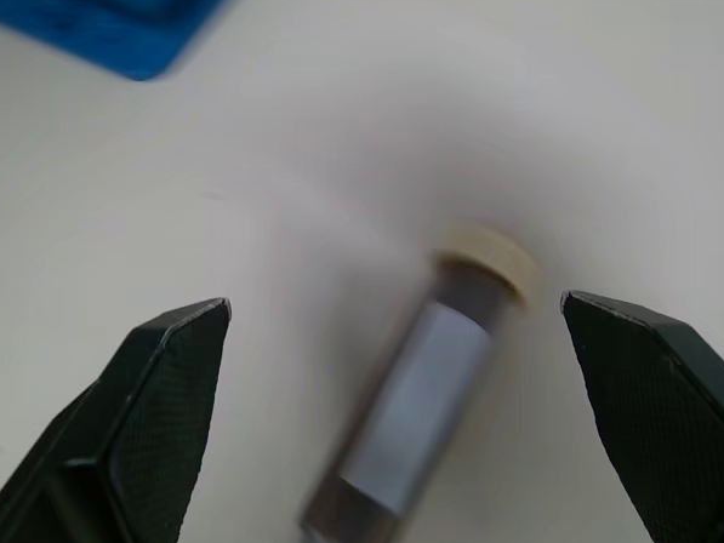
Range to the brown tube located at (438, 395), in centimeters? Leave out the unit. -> 13.0
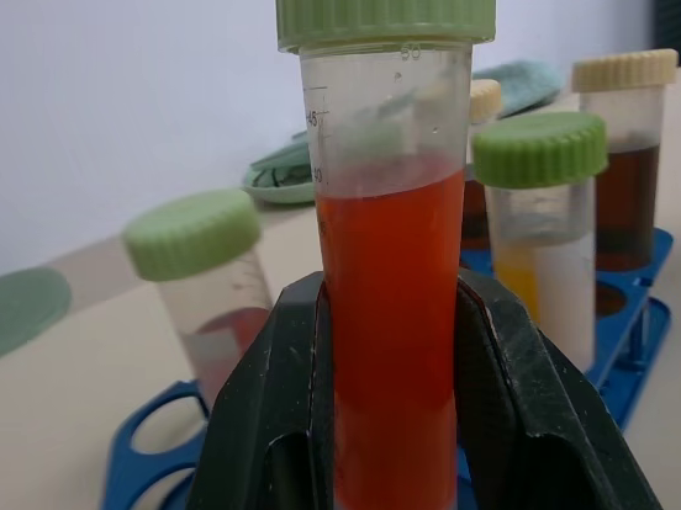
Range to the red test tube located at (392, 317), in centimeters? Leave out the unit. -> 8.0
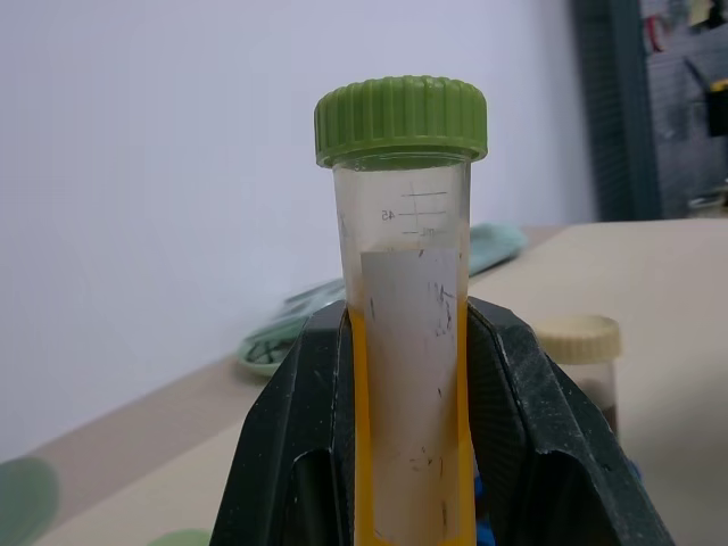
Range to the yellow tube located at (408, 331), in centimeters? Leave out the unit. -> 8.3
